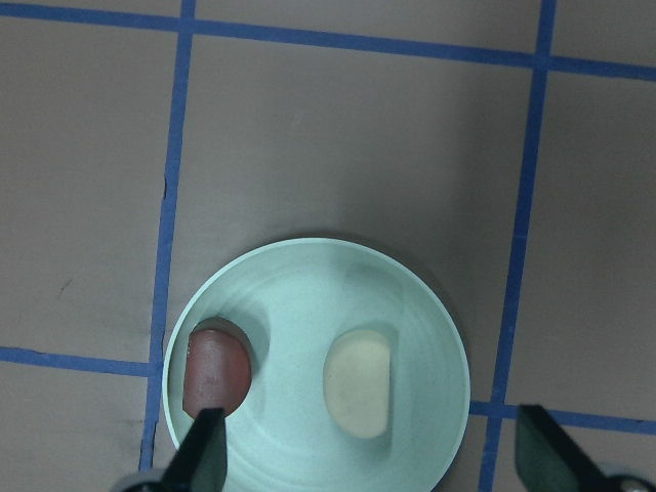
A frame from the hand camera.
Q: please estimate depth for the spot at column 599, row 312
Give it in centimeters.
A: Around 32.6 centimeters.
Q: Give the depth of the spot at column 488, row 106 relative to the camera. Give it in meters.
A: Around 0.320 meters.
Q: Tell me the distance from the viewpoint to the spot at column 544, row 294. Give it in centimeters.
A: Around 32.6 centimeters.
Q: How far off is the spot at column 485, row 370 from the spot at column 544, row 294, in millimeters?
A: Around 66 millimeters.
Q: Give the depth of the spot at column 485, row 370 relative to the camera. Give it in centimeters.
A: Around 33.0 centimeters.
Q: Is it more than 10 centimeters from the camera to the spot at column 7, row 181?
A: Yes.
